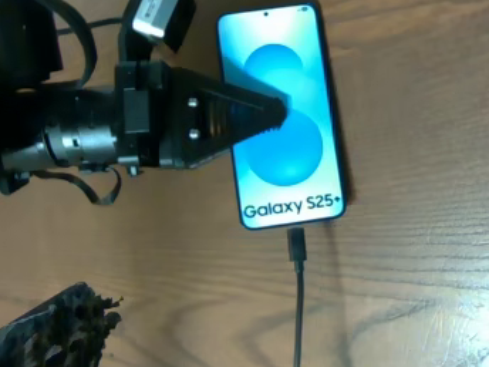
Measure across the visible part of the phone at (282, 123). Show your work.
True size: about 15.8 cm
Edge pixels: (267, 8), (295, 222)
Size in pixels = sqrt((295 - 267)^2 + (222 - 8)^2) = 216 px
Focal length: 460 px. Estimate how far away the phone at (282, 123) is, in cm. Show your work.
Depth = focal length * true size / size in pixels = 460 * 15.8 / 216 = 33.6 cm
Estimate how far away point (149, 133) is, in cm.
28.8
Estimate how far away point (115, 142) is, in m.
0.287
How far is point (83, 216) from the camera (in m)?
0.547
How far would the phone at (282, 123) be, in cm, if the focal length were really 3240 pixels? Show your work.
Depth = focal length * true size / size in pixels = 3240 * 15.8 / 216 = 237.0 cm
